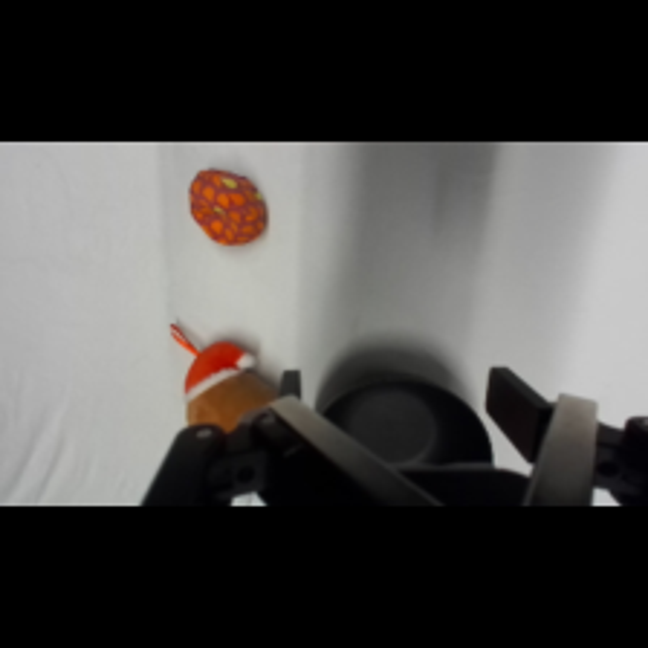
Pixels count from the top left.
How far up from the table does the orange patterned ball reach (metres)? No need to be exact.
0.06 m.

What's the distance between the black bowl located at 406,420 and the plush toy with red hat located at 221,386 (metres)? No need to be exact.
0.20 m.

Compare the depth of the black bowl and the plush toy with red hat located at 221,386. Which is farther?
The black bowl.

